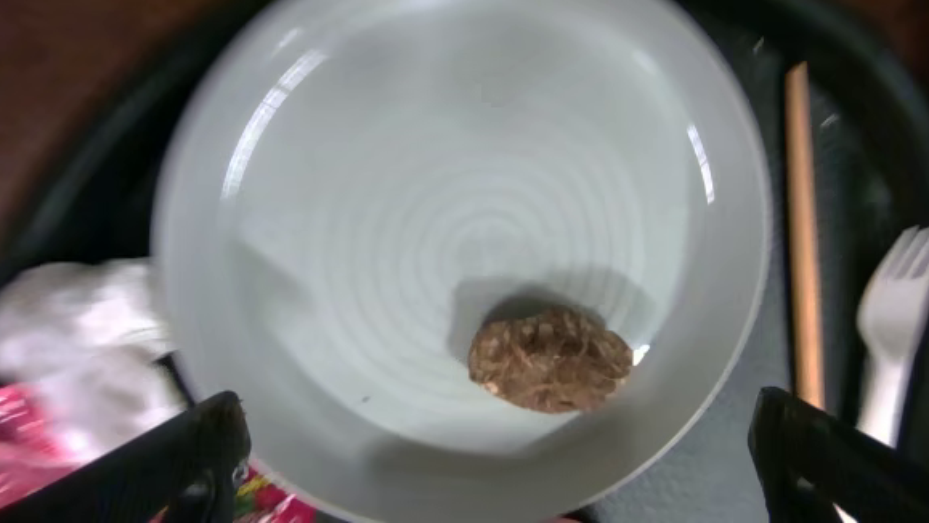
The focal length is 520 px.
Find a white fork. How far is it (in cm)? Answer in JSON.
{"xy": [904, 283], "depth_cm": 20.7}
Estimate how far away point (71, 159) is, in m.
0.133
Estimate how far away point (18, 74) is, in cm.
14.4
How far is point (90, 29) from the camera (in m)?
0.145
